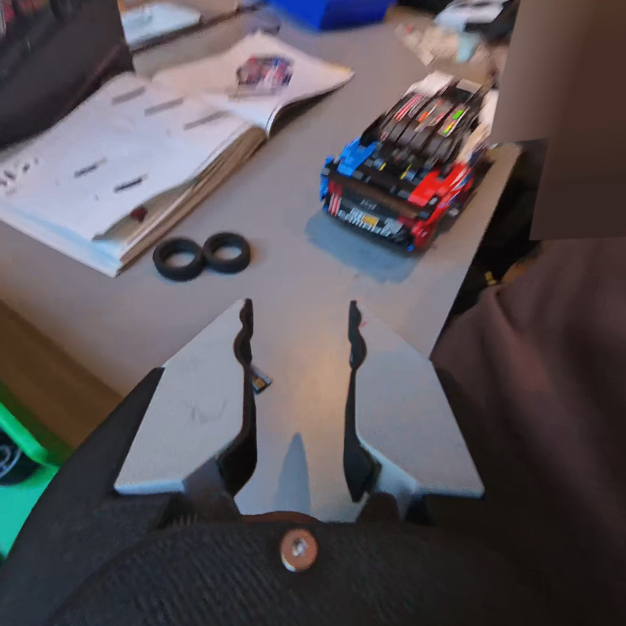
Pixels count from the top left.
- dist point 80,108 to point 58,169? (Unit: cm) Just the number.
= 10.3
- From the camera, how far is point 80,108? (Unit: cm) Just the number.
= 36.6
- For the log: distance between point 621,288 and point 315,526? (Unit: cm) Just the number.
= 22.3
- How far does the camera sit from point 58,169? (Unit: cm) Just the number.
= 31.7
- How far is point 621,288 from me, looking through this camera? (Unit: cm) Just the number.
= 18.3
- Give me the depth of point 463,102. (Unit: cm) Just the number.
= 37.5
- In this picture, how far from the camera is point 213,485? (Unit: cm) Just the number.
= 6.4
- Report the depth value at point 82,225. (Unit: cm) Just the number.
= 28.1
